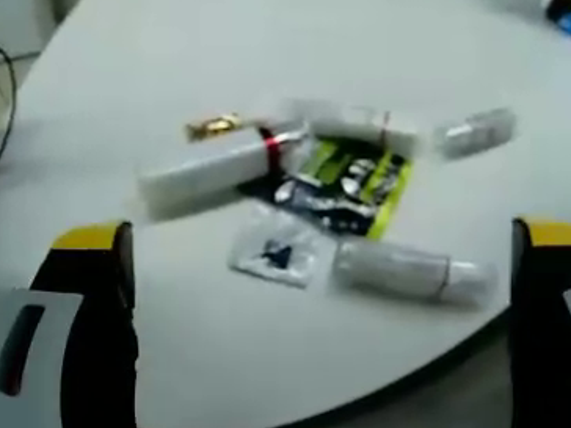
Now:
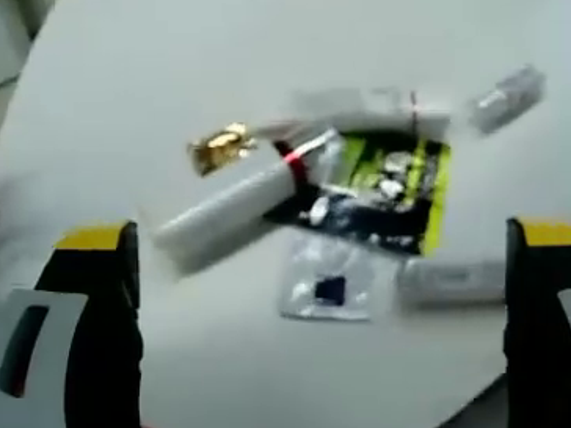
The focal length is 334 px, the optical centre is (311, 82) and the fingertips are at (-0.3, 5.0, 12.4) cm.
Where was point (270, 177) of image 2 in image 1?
[248, 155]
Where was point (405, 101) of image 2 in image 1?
[379, 118]
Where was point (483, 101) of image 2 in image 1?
[451, 130]
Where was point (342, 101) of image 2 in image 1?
[323, 110]
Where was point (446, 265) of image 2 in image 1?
[384, 255]
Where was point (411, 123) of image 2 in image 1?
[380, 137]
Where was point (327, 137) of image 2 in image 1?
[303, 133]
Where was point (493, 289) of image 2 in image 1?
[422, 278]
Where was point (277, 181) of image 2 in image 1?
[253, 160]
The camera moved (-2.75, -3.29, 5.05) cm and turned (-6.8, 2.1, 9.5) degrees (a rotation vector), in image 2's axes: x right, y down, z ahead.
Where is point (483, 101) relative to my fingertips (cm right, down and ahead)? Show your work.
Same point in image 1: (451, 130)
Lens distortion: too large to triangulate
Estimated depth ≈ 30.1 cm
Right of the camera ≈ 17.2 cm
Down from the camera ≈ 1.9 cm
Offset = (right, down, depth) - fingertips = (17.2, 1.9, 30.1) - (-0.3, 5.0, 12.4) = (17.5, -3.1, 17.7) cm
Would closing now pinch that exact spot? no
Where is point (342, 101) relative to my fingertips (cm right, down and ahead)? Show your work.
Same point in image 1: (323, 110)
Lens distortion: small
Corrected for the turn = (323, 110) rotated by (6.8, -2.1, -9.5) degrees = (312, 69)
Parallax in y = 69 - 101 = -32 px
Pixels from centre = 69 - 82 = -13 px
Depth = (focal length * move down - pixels from centre * move ahead) / parallax = (334 * (-3.29) - (-13) * 5.05) / (-32) = (-1098.86 - (-65.65)) / (-32) = -1033.21 / (-32) = 32.3 cm
Right of the camera = (x - centre x) * depth / focal length = (342 - 311) * 32.3 / 334 = 3.0 cm
Down from the camera = (y - centre y) * depth / focal length = (101 - 82) * 32.3 / 334 = 1.8 cm
Offset = (right, down, depth) - fingertips = (3.0, 1.8, 32.3) - (-0.3, 5.0, 12.4) = (3.3, -3.2, 19.9) cm
Would closing now pinch that exact spot? no
